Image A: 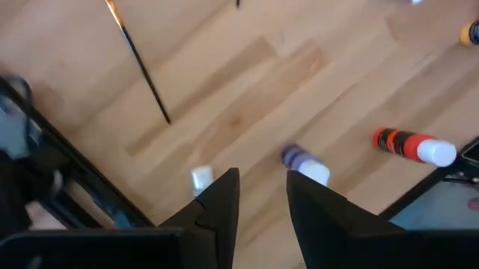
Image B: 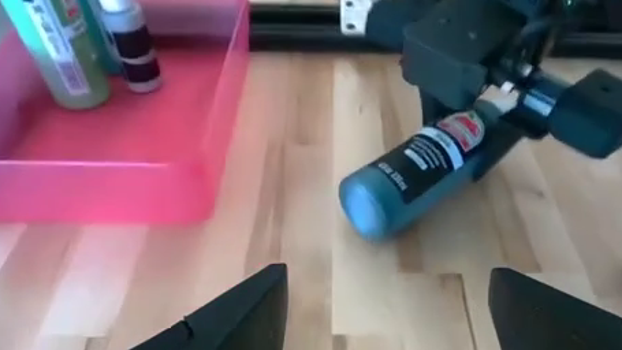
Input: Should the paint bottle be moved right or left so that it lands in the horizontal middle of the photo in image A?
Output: Left.
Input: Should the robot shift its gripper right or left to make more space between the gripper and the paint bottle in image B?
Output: Right.
